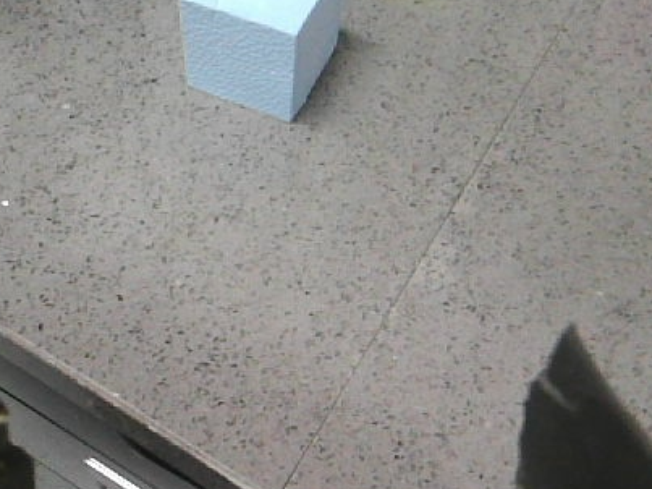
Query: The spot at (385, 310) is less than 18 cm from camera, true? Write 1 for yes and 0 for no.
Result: 0
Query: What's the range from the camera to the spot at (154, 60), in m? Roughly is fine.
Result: ~0.42 m
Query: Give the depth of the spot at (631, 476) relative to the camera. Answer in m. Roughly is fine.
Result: ~0.09 m
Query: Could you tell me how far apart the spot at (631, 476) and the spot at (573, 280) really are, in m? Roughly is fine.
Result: ~0.28 m
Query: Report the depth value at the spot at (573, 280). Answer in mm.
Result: ~364 mm
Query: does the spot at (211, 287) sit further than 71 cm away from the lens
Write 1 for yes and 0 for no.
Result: 0
